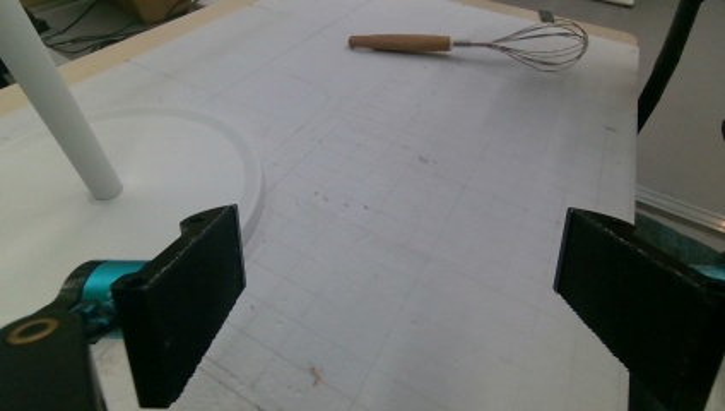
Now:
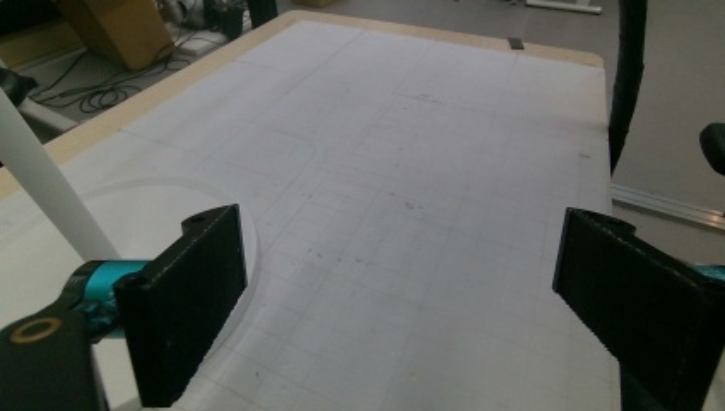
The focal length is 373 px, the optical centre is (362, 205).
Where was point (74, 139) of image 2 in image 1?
[83, 65]
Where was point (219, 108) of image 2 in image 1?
[233, 49]
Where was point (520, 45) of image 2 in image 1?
[551, 18]
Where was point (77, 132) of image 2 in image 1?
[87, 59]
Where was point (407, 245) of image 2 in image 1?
[418, 198]
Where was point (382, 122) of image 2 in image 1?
[401, 77]
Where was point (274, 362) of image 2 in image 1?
[271, 296]
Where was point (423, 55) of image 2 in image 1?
[448, 17]
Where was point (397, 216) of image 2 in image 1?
[410, 169]
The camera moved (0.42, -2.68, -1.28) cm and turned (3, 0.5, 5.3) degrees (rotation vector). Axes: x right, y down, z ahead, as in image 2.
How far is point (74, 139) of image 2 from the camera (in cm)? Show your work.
Match in image 1: (83, 65)
Lens distortion: small
Without the rotation = (83, 65) rotated by (-3, -0.5, -5.3) degrees = (72, 112)
Parallax in y = 112 − 139 = -27 px
Pixels from centre = 112 − 205 = -93 px
Depth = (focal length × move down − pixels from centre × move ahead) / parallax = (373 × (-2.68) − (-93) × (-1.28)) / (-27) = (-999.64 − 119.04) / (-27) = -1118.68 / (-27) = 41.4 cm
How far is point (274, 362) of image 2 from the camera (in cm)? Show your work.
Match in image 1: (271, 296)
Lens distortion: small
Without the rotation = (271, 296) rotated by (-3, -0.5, -5.3) degrees = (276, 326)
Parallax in y = 326 − 362 = -36 px
Pixels from centre = 326 − 205 = 121 px
Depth = (focal length × move down − pixels from centre × move ahead) / parallax = (373 × (-2.68) − 121 × (-1.28)) / (-36) = (-999.64 − (-154.88)) / (-36) = -844.76 / (-36) = 23.5 cm
